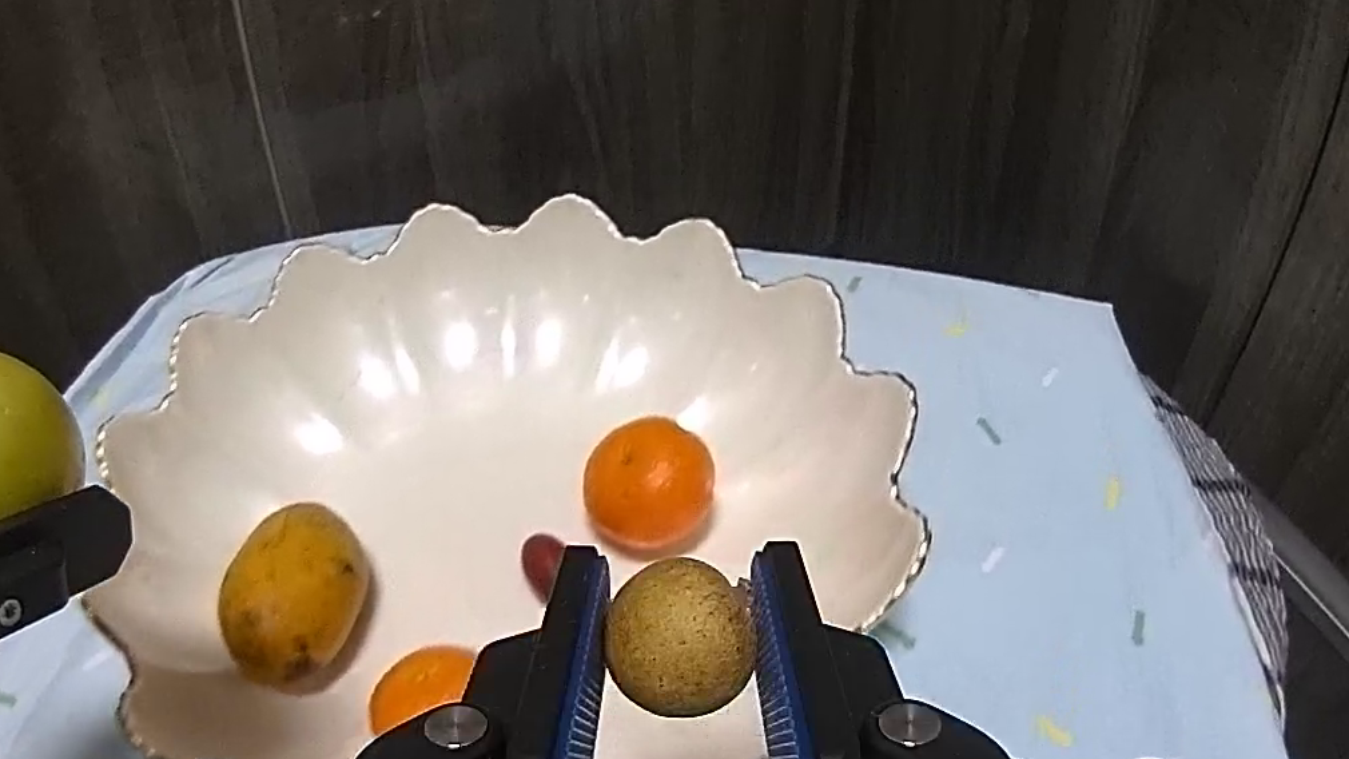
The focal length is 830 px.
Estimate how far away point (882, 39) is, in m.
0.575
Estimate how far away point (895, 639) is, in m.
0.267
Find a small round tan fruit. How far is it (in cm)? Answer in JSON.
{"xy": [680, 636], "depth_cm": 9.9}
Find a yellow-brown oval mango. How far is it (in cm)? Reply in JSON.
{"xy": [293, 610], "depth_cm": 22.8}
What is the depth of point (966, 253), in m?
0.558
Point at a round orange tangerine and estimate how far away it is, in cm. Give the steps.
Position in the image: (649, 483)
Edges: (581, 487), (715, 487)
Size in the image = 715 - 581 = 134 px
Actual size: about 4.6 cm
Distance = focal length * actual size / size in the image = 830 * 4.6 / 134 = 28.5 cm
